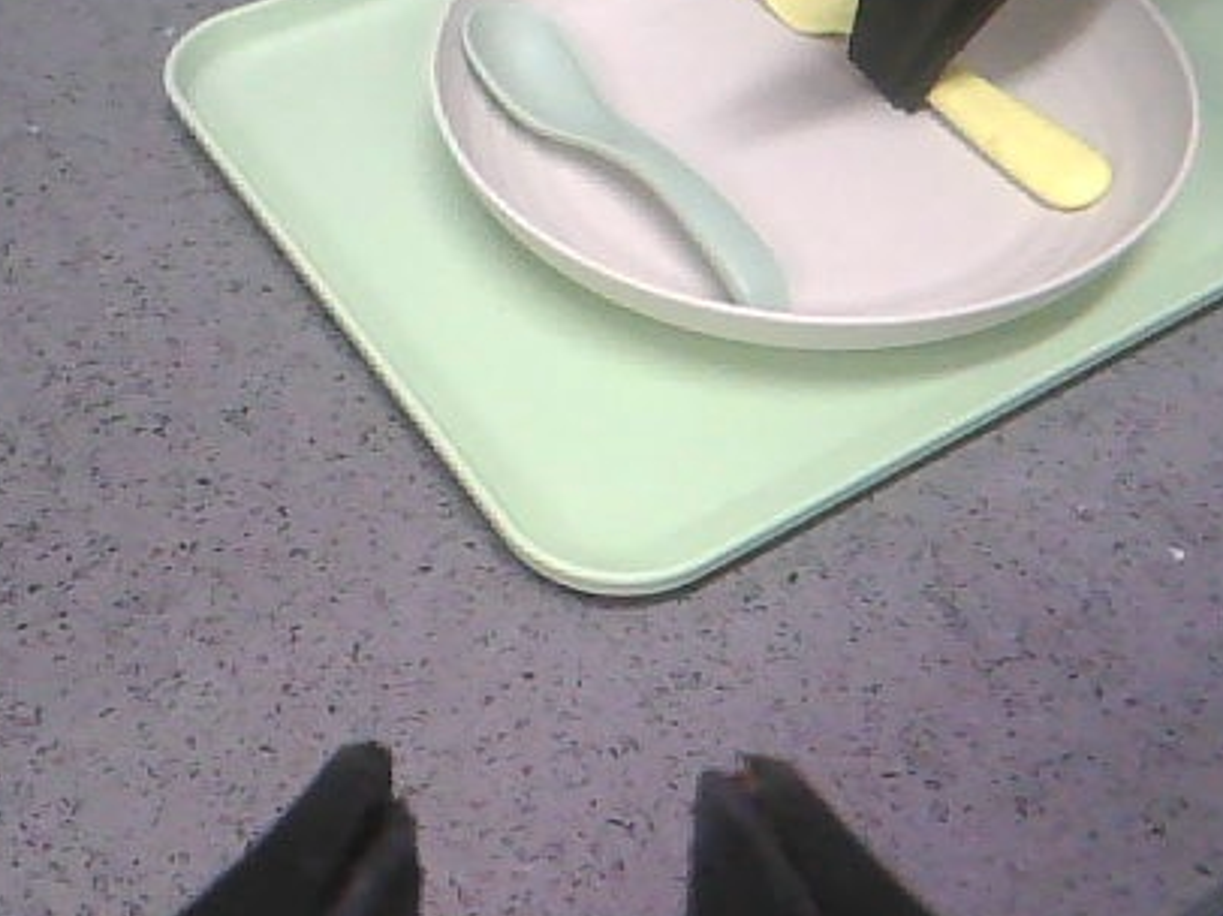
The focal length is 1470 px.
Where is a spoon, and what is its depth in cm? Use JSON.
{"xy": [525, 61], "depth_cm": 45.5}
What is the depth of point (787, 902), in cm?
9.6
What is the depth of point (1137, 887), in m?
0.310
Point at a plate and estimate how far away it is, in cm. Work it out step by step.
Position in the image: (905, 242)
Endpoints: (444, 21), (1164, 212)
Size in pixels = sqrt((1164 - 444)^2 + (212 - 21)^2) = 745 px
Physical size ≈ 21.4 cm
Distance from the camera = focal length * physical size / size in pixels = 1470 * 21.4 / 745 = 42.2 cm
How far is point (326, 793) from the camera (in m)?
0.107
